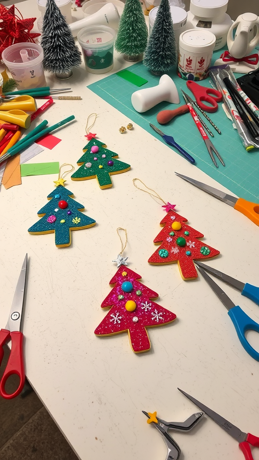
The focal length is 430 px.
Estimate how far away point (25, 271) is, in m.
0.492
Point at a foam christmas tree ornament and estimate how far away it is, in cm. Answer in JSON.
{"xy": [131, 308], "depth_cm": 46.0}
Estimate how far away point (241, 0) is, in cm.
80.0
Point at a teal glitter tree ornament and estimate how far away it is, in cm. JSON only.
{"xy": [61, 216], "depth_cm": 53.1}
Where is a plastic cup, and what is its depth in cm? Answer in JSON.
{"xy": [97, 48], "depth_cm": 68.8}
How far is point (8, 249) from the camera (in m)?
0.515
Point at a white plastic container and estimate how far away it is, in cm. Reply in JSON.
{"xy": [195, 54], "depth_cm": 65.9}
